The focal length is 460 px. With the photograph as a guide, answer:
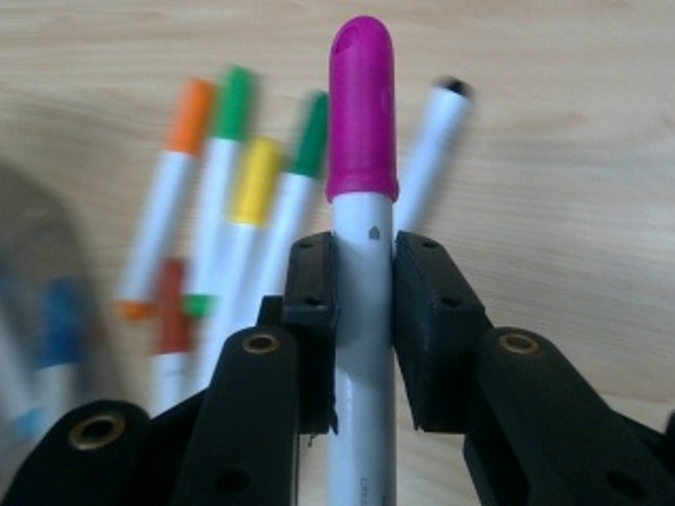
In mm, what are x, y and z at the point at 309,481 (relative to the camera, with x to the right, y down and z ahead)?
(-12, 93, 186)

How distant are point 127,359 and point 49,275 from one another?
74mm

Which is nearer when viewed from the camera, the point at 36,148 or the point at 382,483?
the point at 382,483

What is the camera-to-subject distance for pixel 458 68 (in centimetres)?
22.2

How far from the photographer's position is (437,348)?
0.250ft

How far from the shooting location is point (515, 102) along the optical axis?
0.209 m

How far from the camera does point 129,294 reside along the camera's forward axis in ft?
0.727

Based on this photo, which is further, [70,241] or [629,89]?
[70,241]

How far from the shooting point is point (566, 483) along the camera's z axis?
48 mm

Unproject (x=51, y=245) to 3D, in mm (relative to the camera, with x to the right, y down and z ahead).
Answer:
(-169, -4, 263)

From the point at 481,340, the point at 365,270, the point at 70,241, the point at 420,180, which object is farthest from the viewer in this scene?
the point at 70,241

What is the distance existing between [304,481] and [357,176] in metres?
0.140

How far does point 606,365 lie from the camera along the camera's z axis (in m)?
0.169

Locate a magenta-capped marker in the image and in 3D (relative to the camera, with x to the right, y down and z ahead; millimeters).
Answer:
(361, 159), at (5, -21, 104)

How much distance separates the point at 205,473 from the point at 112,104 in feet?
0.965

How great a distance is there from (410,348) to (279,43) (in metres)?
0.226

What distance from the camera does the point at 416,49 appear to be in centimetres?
23.2

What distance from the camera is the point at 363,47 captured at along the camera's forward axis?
0.110m
